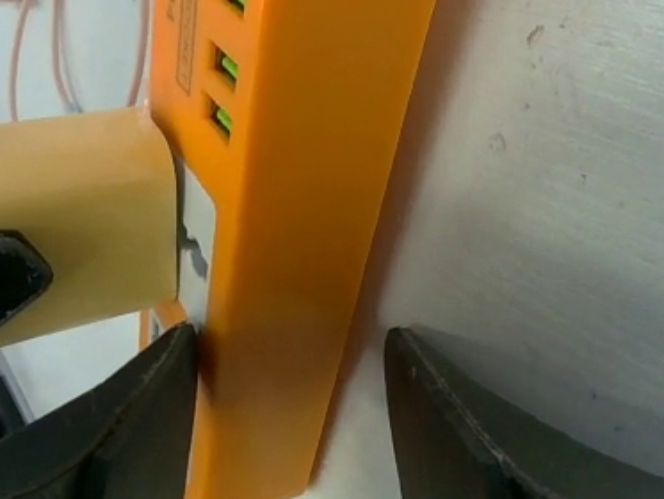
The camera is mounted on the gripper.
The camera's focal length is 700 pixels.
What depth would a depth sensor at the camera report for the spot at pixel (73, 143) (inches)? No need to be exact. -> 5
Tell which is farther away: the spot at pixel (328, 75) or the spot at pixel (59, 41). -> spot at pixel (59, 41)
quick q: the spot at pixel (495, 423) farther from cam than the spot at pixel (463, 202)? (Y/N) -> N
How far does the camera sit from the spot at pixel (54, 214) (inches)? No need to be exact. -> 5
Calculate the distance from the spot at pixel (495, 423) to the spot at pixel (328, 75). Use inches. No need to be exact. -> 2
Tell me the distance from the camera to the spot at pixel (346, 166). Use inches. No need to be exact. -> 5
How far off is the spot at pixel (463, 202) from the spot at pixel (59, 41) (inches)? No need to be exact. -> 9
